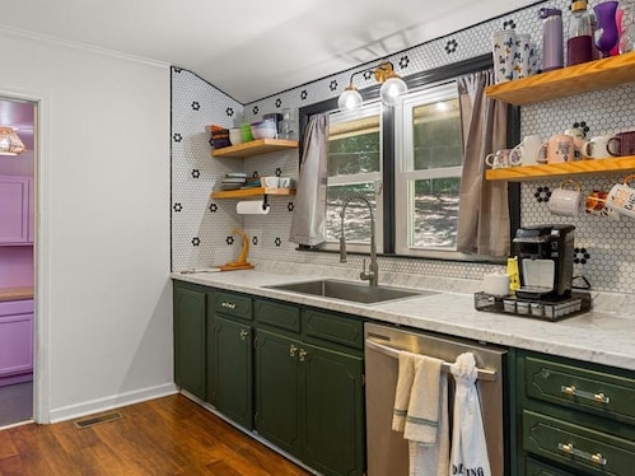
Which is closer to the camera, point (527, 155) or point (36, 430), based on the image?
point (527, 155)

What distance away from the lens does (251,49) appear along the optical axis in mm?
3110

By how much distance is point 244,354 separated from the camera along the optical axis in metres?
2.80

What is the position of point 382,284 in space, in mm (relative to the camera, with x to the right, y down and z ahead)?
(372, 267, 2808)

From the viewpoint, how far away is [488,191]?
229 centimetres

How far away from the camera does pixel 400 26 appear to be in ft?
8.33

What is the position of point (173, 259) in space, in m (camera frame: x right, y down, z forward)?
(-1.06, 0.15, 3.56)

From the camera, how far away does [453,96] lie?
2.57 meters

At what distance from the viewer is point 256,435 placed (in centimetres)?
279

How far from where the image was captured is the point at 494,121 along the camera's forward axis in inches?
89.1

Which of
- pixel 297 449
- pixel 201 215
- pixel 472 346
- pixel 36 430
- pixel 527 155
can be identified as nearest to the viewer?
pixel 472 346

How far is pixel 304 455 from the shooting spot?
7.88ft

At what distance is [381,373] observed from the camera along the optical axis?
78.8 inches

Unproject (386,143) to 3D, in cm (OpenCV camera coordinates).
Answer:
(40, -56, 286)

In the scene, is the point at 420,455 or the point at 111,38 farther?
the point at 111,38

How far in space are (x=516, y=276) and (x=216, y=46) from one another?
7.62 ft

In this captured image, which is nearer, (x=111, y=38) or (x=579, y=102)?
(x=579, y=102)

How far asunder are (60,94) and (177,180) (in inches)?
36.8

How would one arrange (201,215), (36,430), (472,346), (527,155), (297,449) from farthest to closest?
1. (201,215)
2. (36,430)
3. (297,449)
4. (527,155)
5. (472,346)

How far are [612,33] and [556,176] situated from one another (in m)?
0.53

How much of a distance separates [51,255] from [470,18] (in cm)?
276

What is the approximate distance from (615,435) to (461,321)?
0.57 m

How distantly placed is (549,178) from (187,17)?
2.11 meters
